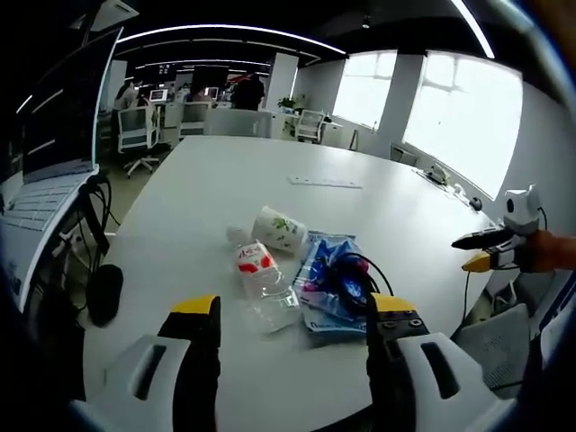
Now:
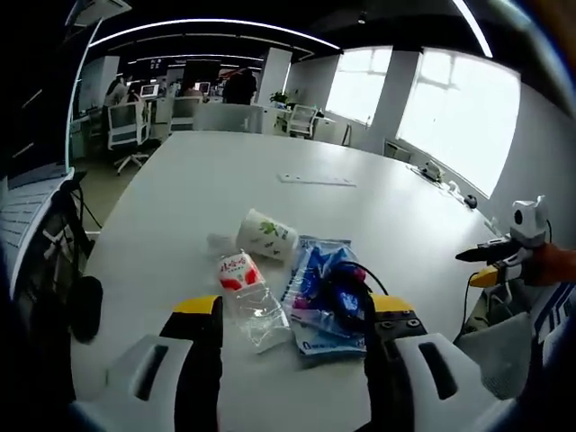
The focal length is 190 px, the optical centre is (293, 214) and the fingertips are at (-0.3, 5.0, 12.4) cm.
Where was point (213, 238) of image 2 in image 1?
[230, 230]
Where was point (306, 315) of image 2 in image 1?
[314, 298]
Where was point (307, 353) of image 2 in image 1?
[315, 330]
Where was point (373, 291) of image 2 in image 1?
[376, 282]
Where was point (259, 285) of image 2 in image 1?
[273, 269]
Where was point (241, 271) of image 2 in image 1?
[257, 257]
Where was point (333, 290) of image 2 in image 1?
[339, 279]
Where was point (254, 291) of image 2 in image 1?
[268, 274]
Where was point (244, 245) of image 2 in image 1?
[258, 237]
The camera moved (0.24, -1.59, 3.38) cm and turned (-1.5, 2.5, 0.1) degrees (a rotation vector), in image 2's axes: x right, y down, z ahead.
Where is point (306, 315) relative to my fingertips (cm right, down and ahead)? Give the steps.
Match in image 1: (314, 298)
Lens distortion: too large to triangulate
Depth by eye ≈ 20.8 cm
Right of the camera ≈ 1.5 cm
Down from the camera ≈ 12.3 cm
From the fingertips = (right, down, depth) - fingertips = (1.5, 12.3, 20.8) - (-0.3, 5.0, 12.4) = (1.8, 7.3, 8.4) cm
Between the fingers? no
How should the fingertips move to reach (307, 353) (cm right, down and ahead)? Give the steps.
Match in image 1: (315, 330)
Lens distortion: too large to triangulate
Depth by eye ≈ 16.4 cm
Right of the camera ≈ 1.4 cm
Down from the camera ≈ 14.9 cm
From the fingertips = (right, down, depth) - fingertips = (1.4, 14.9, 16.4) - (-0.3, 5.0, 12.4) = (1.7, 9.9, 4.0) cm
Between the fingers? no
